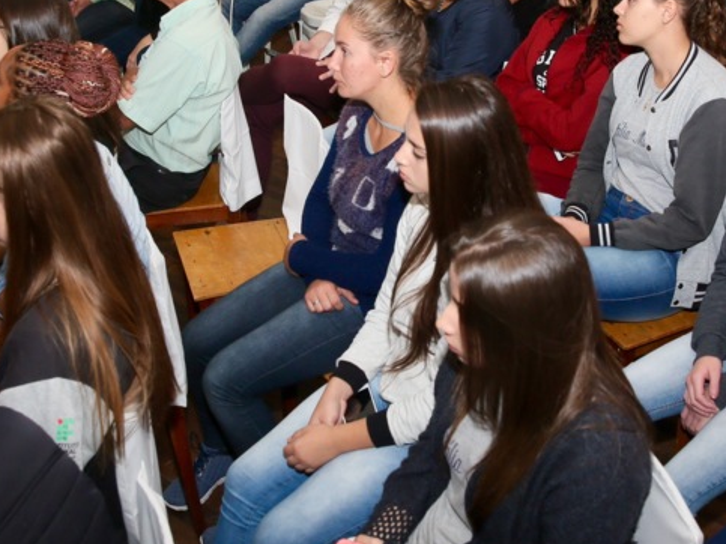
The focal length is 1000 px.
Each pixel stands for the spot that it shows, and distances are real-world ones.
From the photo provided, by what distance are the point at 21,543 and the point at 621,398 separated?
0.80m

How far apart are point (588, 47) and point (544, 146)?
30 cm

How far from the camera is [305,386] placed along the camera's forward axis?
9.21ft

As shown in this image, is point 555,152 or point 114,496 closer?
point 114,496

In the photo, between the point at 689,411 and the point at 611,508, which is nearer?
the point at 611,508

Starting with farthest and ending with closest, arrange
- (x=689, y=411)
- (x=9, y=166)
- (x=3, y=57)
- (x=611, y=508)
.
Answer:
(x=3, y=57), (x=689, y=411), (x=9, y=166), (x=611, y=508)

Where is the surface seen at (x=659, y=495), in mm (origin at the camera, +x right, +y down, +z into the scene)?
(405, 303, 1369)

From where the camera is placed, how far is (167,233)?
11.9 feet

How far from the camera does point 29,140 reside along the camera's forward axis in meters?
1.68

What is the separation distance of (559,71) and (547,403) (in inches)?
63.3

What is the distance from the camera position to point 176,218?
2.99m

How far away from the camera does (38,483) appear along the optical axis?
4.37 feet

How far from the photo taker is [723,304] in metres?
2.09

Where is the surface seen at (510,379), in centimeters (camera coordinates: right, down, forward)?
(21, 15, 140)

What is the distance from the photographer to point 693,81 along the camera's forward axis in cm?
226

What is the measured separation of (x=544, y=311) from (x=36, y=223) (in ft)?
2.86

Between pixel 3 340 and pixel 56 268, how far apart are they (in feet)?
0.49

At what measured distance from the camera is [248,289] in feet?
7.98

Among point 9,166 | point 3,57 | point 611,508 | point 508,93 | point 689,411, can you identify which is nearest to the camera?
point 611,508

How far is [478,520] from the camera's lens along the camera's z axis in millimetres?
1488

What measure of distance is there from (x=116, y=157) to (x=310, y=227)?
54 cm

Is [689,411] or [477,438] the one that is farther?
[689,411]

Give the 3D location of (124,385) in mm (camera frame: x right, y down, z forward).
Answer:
(-395, 185, 1709)
